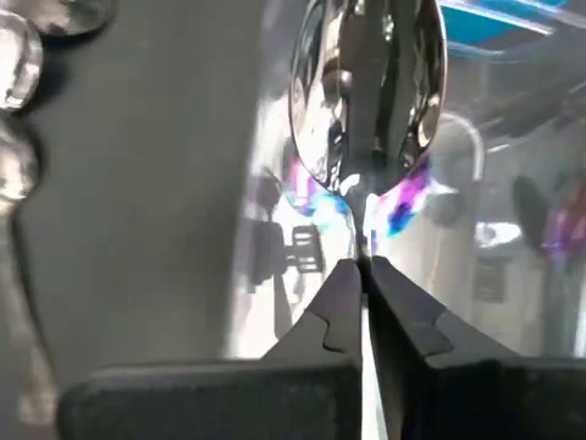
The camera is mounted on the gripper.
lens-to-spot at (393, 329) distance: 73 mm.
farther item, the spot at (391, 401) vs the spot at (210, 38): The spot at (210, 38).
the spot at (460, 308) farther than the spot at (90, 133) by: 36 mm.
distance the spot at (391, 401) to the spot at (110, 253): 195 mm.
